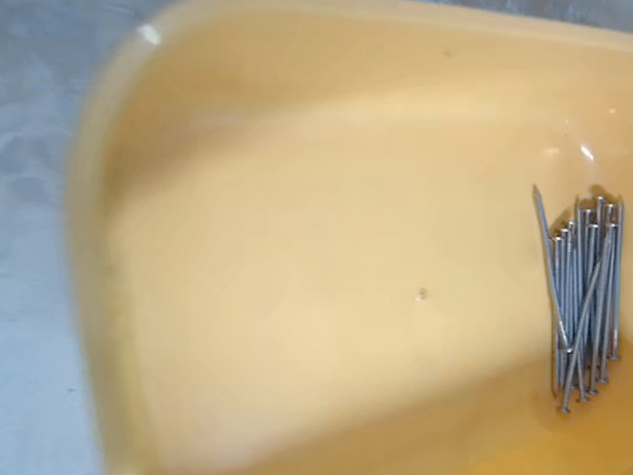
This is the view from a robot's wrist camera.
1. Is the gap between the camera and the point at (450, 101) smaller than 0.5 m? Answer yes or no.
Yes
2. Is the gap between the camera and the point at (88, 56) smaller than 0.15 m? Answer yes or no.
No
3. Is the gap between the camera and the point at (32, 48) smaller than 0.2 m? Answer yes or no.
No
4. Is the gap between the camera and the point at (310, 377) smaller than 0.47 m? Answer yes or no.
Yes
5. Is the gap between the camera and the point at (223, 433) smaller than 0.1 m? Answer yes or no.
No
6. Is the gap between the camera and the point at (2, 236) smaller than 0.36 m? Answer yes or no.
Yes
